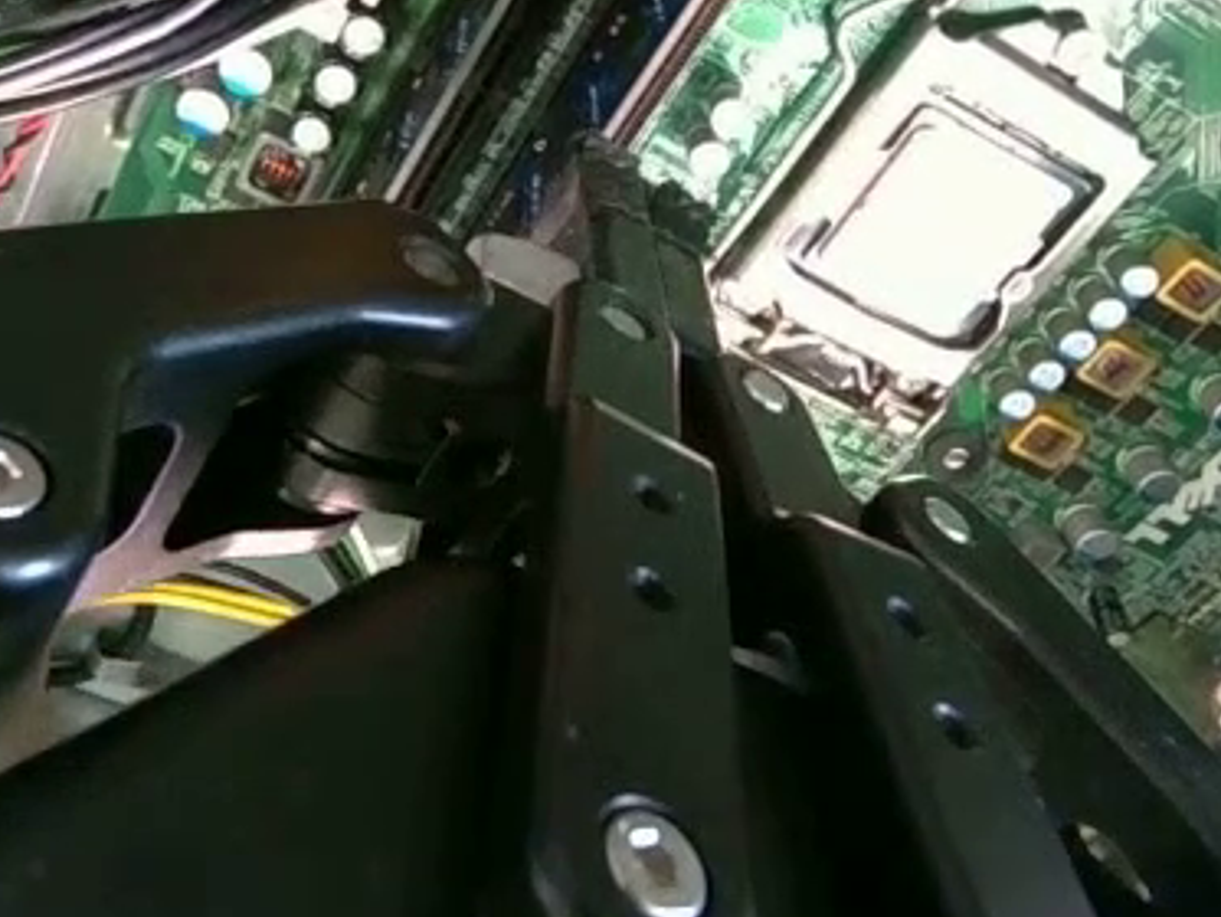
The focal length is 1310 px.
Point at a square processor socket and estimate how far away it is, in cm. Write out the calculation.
Location: (967, 168)
Edges: (814, 336), (1056, 73)
Apparent span = sqrt((1056 - 814)^2 + (336 - 73)^2) = 357 px
Actual span: about 5.6 cm
Distance from the camera = focal length * actual span / apparent span = 1310 * 5.6 / 357 = 20.5 cm
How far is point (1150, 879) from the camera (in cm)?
9.2
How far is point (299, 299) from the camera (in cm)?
10.0
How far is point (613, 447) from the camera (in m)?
0.096
